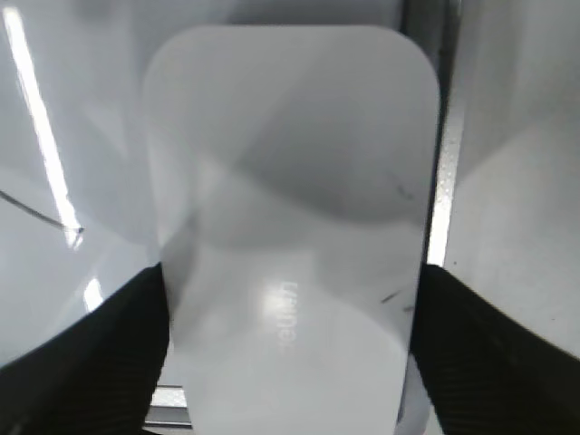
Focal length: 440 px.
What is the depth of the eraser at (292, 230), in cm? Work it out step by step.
Actual size: about 5.8 cm
Opposite edges: (163, 230), (423, 230)
Size in pixels = 423 - 163 = 260 px
Distance from the camera = focal length * actual size / size in pixels = 440 * 5.8 / 260 = 9.8 cm
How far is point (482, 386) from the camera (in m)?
0.08
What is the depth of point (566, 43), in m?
0.12
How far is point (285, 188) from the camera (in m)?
0.10
